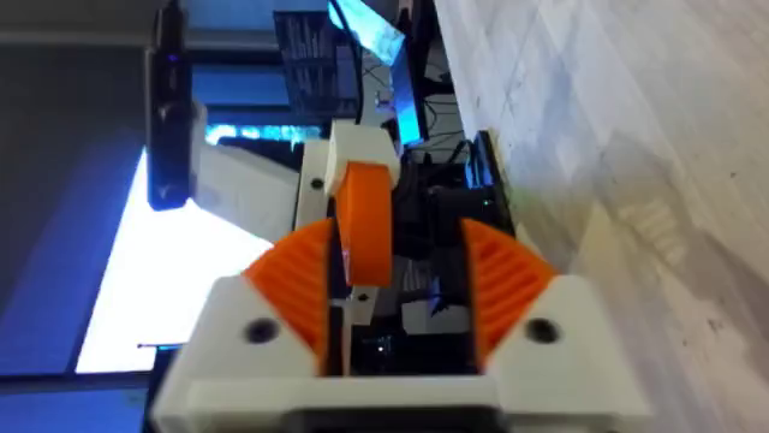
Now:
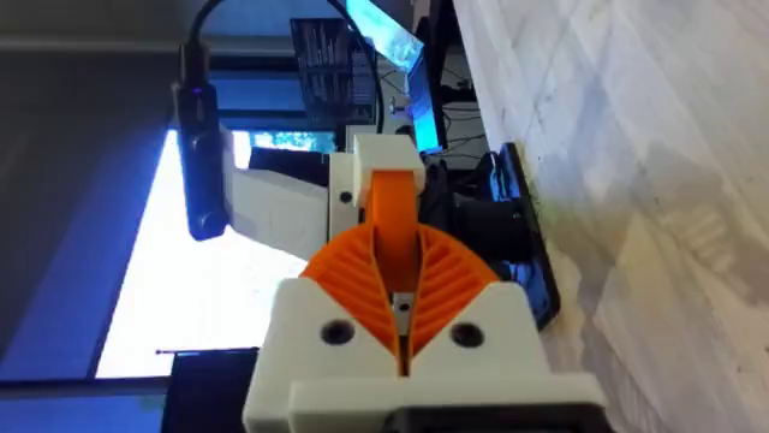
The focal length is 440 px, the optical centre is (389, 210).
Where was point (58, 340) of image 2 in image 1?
[36, 336]
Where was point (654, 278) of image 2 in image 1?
[611, 259]
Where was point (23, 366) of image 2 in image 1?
[0, 362]
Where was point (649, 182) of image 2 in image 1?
[608, 164]
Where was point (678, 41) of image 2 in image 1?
[634, 24]
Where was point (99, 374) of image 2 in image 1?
[79, 369]
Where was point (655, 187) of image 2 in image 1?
[613, 169]
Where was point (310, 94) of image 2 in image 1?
[295, 88]
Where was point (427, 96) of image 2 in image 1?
[409, 89]
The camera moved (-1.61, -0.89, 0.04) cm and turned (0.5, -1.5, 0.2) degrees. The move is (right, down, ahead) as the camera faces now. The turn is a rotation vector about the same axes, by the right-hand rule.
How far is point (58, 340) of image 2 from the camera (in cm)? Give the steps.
Same point in image 1: (36, 336)
Lens distortion: small
With the camera's turn undone = (36, 336) rotated by (-0.5, 1.5, -0.2) degrees = (54, 339)
Parallax in x = 54 - 58 = -4 px, too small to triangulate
Estimated depth ≈ 191.0 cm
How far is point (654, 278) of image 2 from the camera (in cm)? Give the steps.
Same point in image 1: (611, 259)
Lens distortion: small
With the camera's turn undone = (611, 259) rotated by (-0.5, 1.5, -0.2) degrees = (626, 263)
Parallax in x = 626 - 654 = -28 px
Pixels from centre = 626 - 389 = 237 px
Depth = (focal length · move right - pixels from centre · move ahead) / parallax = (440 · (-1.61) - 237 · 0.04) / (-28) = (-708.4 - 9.48) / (-28) = -717.88 / (-28) = 25.6 cm
